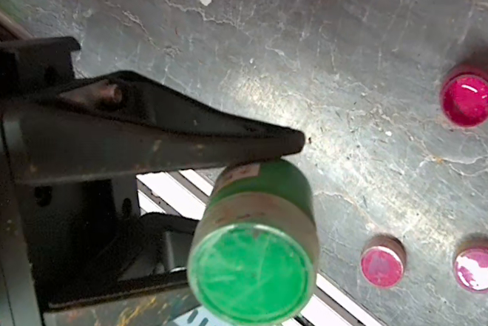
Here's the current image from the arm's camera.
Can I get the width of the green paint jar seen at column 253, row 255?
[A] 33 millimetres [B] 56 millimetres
[A] 33 millimetres

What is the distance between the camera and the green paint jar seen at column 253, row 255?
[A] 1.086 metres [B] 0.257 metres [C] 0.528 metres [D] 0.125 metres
[D] 0.125 metres

